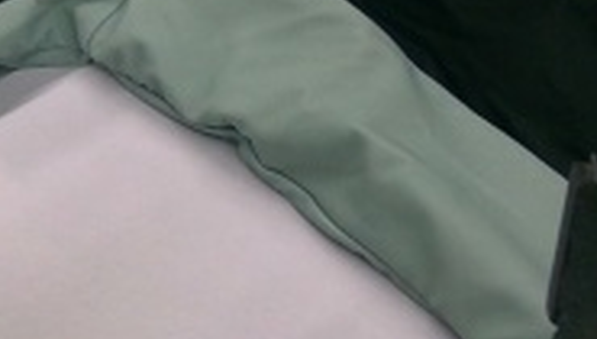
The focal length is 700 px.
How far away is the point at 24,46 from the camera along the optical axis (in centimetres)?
24.3

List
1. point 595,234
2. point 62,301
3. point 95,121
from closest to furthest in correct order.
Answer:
point 595,234
point 62,301
point 95,121

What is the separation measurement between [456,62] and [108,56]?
0.121 meters

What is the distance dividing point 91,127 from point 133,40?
1.36 inches

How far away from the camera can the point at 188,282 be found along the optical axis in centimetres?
20.3

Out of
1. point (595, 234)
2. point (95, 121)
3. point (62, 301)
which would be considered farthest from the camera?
point (95, 121)

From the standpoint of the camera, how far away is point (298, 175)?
8.59 inches

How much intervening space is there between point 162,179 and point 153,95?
1.47 inches

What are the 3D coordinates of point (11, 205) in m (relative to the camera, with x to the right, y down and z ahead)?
(-0.092, 0.012, 0.214)

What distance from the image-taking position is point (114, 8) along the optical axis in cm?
25.3

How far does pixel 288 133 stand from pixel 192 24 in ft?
0.194

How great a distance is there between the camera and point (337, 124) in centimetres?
21.2

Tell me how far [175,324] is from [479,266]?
0.081 meters

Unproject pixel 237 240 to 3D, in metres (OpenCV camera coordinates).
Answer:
(-0.019, 0.021, 0.215)

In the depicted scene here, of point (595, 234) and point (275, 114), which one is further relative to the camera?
point (275, 114)

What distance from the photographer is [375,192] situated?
0.206 meters

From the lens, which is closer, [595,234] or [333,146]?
[595,234]

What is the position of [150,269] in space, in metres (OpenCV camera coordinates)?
(-0.044, 0.030, 0.204)

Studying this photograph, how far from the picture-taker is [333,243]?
0.715ft

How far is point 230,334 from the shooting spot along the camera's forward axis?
194 mm

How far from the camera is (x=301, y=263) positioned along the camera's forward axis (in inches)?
8.35

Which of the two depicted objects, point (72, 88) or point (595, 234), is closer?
point (595, 234)

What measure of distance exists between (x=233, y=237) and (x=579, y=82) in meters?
0.128
